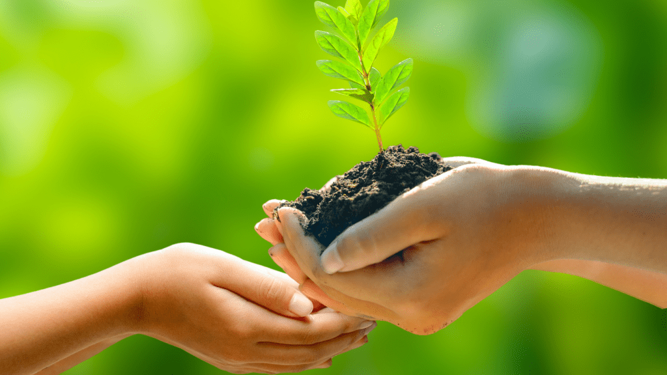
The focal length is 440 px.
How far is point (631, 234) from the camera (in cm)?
21.0
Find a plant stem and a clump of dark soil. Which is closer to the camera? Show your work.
Plant stem: pixel (372, 107), depth ≈ 25.8 cm
Clump of dark soil: pixel (364, 190), depth ≈ 22.3 cm
Comparison: 22.3 < 25.8
Closer to the camera: clump of dark soil
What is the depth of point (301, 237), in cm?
22.2
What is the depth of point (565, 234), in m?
0.214
